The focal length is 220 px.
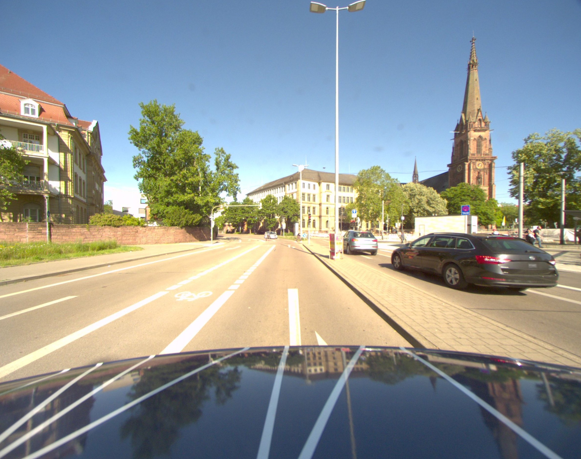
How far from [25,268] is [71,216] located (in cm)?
2650

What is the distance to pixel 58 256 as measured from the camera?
1305cm

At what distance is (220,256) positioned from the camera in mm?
15937

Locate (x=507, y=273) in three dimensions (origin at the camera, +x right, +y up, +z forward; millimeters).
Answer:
(4566, -927, 4751)

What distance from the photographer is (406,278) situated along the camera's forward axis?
772 centimetres

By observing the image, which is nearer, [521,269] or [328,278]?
[521,269]

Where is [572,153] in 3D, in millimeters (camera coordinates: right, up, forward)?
(50223, 13536, 40831)

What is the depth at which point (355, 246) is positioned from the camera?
13622 mm

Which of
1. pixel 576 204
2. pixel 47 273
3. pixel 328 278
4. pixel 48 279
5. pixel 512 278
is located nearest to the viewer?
pixel 512 278

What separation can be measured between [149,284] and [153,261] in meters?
7.47

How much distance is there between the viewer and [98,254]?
14.9 m

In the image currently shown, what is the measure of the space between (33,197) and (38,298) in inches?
1326

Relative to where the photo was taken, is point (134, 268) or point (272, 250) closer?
point (134, 268)

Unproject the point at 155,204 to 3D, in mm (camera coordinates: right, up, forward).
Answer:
(-30065, 5594, 49485)

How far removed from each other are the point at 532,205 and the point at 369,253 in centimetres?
4933

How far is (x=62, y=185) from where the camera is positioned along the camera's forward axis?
2918 centimetres

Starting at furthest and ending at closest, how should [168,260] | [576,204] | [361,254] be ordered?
[576,204], [361,254], [168,260]

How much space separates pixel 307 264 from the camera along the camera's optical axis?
36.7 ft

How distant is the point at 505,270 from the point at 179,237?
32.6 m

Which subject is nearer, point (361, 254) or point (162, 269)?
point (162, 269)

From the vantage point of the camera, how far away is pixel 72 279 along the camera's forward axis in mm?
8617

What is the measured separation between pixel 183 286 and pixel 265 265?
470 centimetres

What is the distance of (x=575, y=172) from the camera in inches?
1597
